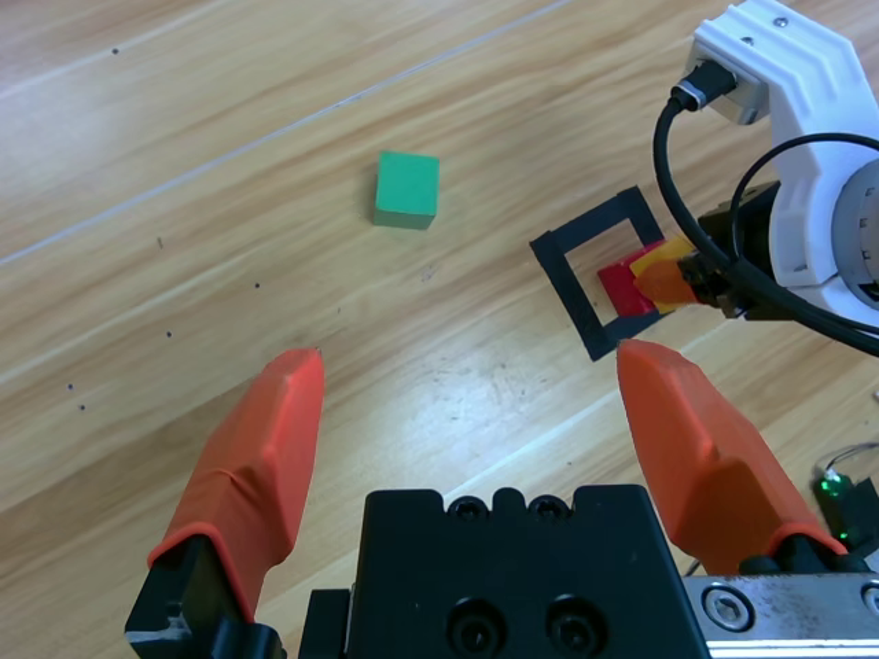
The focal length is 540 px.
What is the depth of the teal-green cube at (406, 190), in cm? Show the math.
Actual size ~ 3.9 cm
Opposite edges: (378, 188), (436, 193)
Size in pixels = sqrt((436 - 378)**2 + (193 - 188)**2) = 58 px
Distance = focal length * actual size / size in pixels = 540 * 3.9 / 58 = 36.3 cm
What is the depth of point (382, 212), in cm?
35.7
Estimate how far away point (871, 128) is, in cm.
21.2
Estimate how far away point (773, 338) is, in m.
0.438
